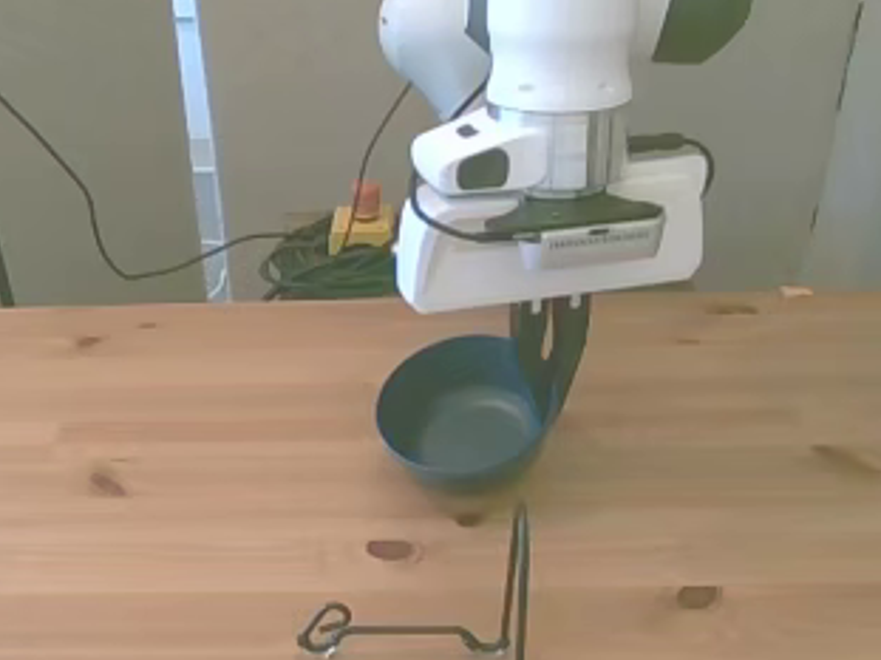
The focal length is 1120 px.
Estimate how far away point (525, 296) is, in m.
0.709
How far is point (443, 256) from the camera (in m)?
0.684
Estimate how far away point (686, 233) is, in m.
0.711
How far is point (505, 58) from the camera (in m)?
0.643
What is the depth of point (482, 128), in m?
0.671
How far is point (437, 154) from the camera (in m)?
0.664
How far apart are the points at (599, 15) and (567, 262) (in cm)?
15.5
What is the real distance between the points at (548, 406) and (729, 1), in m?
0.277
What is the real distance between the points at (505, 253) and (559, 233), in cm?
3.7
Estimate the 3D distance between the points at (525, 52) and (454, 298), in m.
0.154
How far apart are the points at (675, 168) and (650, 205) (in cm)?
2.7
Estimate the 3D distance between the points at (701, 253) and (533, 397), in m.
0.142
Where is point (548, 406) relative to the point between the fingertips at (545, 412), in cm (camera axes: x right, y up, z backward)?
-0.1, 0.4, 1.5
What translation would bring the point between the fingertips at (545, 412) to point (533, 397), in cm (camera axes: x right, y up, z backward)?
-1.1, 1.0, 1.7
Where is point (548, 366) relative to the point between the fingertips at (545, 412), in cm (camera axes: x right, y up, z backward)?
-0.3, 3.1, 2.9
